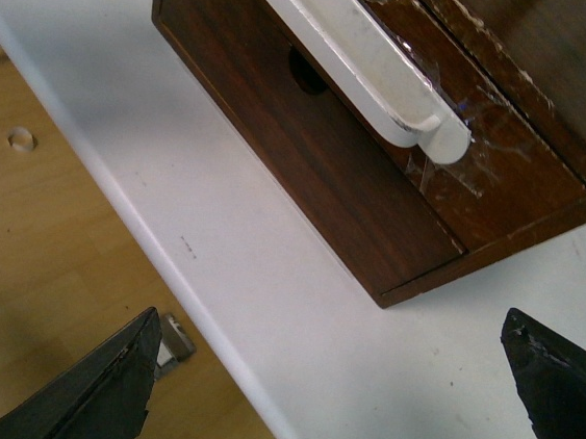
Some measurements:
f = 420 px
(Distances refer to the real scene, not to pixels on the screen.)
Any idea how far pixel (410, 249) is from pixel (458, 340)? roughly 5.7 in
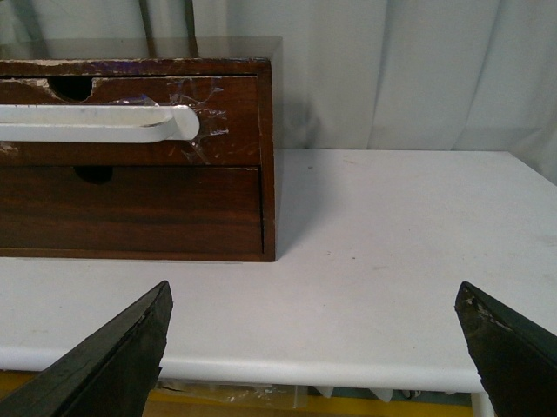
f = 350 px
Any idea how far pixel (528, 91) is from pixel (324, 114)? roughly 14.0 in
